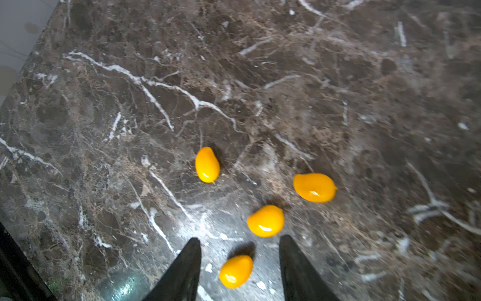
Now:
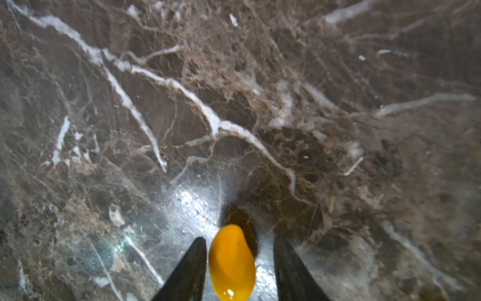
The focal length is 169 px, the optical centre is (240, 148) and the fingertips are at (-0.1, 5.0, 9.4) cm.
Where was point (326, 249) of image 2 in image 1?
[253, 153]
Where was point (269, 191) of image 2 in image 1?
[224, 130]
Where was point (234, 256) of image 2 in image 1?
[208, 159]
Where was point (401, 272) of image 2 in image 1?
[287, 156]
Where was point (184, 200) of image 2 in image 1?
[183, 144]
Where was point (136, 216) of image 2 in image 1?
[157, 158]
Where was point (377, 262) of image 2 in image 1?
[276, 154]
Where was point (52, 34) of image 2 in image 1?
[114, 73]
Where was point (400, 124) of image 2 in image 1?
[274, 90]
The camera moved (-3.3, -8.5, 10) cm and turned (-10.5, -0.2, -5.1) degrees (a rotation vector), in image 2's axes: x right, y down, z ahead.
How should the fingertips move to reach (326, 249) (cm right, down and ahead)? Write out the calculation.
In image 1: (253, 153)
Lens distortion: small
Without the rotation = (253, 153) rotated by (10.5, 0.2, 5.1) degrees = (255, 123)
Disparity in y = 123 - 249 = -126 px
Pixels from centre = 123 - 148 = -25 px
Depth = (focal length * move down - pixels from centre * move ahead) / disparity = (169 * (-8.5) - (-25) * 10) / (-126) = (-1436.5 - (-250)) / (-126) = -1186.5 / (-126) = 9.4 cm
Right of the camera ~ 4.8 cm
Down from the camera ~ 5.3 cm
From the fingertips = (right, down, depth) - fingertips = (4.8, 5.3, 9.4) - (-0.1, 5.0, 9.4) = (4.9, 0.3, 0.0) cm
Is that point where the fingertips would close? maybe
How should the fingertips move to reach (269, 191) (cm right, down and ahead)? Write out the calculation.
In image 1: (224, 130)
Lens distortion: small
Without the rotation = (224, 130) rotated by (10.5, 0.2, 5.1) degrees = (227, 96)
Disparity in y = 96 - 191 = -95 px
Pixels from centre = 96 - 148 = -52 px
Depth = (focal length * move down - pixels from centre * move ahead) / disparity = (169 * (-8.5) - (-52) * 10) / (-95) = (-1436.5 - (-520)) / (-95) = -916.5 / (-95) = 9.6 cm
Right of the camera ~ 1.7 cm
Down from the camera ~ 2.3 cm
From the fingertips = (right, down, depth) - fingertips = (1.7, 2.3, 9.6) - (-0.1, 5.0, 9.4) = (1.8, -2.7, 0.2) cm
Is that point where the fingertips would close? no
